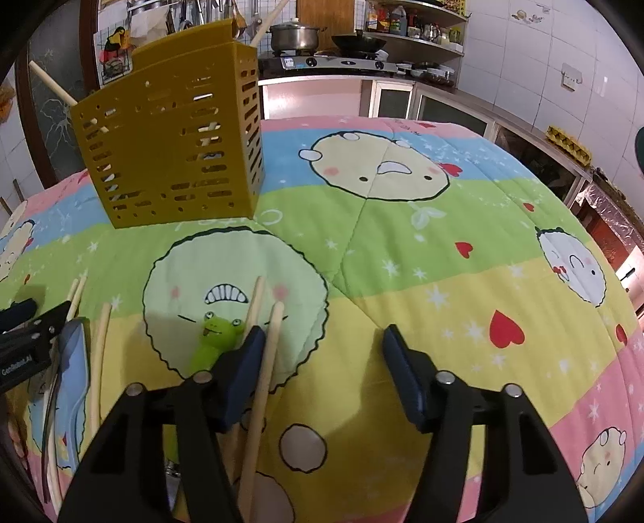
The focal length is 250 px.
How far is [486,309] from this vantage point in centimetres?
12.4

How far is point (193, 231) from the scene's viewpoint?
0.17 meters

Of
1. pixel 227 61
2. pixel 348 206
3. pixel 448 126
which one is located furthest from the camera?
pixel 448 126

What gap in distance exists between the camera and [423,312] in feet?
0.42

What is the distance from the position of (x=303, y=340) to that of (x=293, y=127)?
0.28 m

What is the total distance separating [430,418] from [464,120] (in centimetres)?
141.4

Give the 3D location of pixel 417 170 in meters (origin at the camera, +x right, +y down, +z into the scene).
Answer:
(0.095, -0.094, 0.224)

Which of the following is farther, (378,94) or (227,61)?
(378,94)

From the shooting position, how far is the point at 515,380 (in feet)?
0.31

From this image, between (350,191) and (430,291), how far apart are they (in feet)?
0.35

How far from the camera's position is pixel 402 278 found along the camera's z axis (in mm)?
142

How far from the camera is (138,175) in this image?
144 mm

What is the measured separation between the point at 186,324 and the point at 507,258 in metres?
0.22

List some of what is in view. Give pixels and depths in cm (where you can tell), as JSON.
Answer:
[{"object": "green frog-handled utensil", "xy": [213, 342], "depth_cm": 10.7}, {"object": "yellow slotted utensil holder", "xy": [173, 148], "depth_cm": 13.5}, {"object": "blue spoon", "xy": [74, 362]}, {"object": "bright cartoon quilt", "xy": [402, 281], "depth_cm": 14.1}, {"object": "loose chopstick", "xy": [98, 362]}, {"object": "pot", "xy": [296, 36]}]

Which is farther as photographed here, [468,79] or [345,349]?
[468,79]

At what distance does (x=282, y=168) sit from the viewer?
0.751 ft

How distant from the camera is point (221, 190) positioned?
16.5 cm

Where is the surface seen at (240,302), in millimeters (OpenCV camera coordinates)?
(-46, 21, 131)
